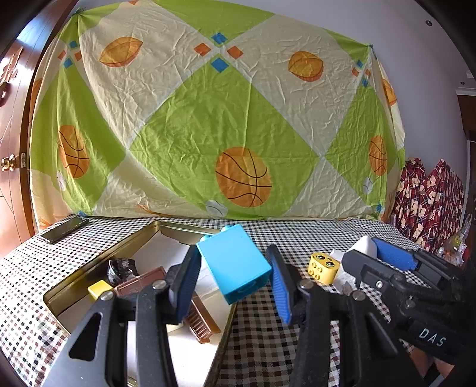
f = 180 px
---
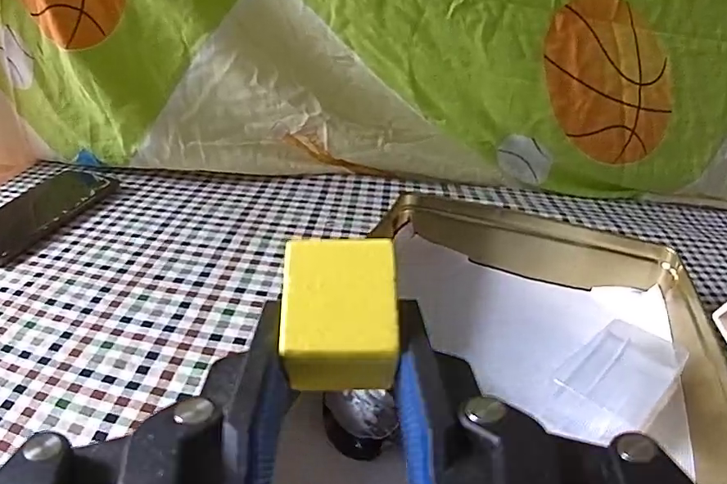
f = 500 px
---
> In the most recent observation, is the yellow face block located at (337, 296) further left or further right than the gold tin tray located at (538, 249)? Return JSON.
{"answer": "left"}
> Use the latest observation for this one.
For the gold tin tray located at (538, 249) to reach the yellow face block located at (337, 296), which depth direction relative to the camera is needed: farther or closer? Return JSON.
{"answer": "closer"}
